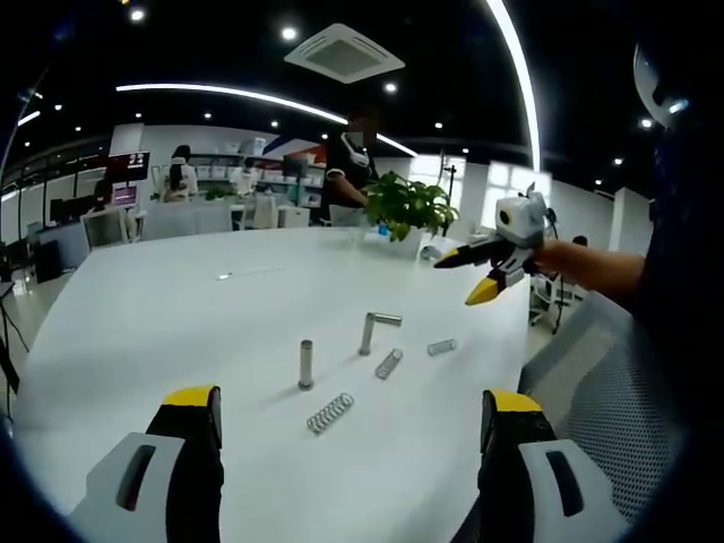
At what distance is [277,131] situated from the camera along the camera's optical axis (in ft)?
14.311

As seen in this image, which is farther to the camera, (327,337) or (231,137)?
(231,137)

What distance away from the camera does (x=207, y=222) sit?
3.253 feet

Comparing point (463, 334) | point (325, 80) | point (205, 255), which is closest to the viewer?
point (463, 334)

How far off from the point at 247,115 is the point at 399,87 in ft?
10.492

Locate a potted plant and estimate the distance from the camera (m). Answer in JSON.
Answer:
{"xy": [406, 204], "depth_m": 0.818}

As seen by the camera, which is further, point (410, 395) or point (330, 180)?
point (330, 180)

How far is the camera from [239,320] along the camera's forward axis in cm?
33.4

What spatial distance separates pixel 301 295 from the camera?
458mm

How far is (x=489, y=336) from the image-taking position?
387 mm

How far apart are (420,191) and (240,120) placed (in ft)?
16.572

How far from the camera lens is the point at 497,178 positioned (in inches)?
161.38

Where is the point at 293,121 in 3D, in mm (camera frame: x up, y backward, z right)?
(3517, -4330, -1421)

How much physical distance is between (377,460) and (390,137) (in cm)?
572.6

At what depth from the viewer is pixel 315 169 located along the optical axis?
4.240 meters

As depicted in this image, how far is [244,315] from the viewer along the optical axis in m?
0.352

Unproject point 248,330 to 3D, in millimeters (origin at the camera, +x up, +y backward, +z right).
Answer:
(-73, -313, -157)

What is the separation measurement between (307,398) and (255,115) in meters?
5.583
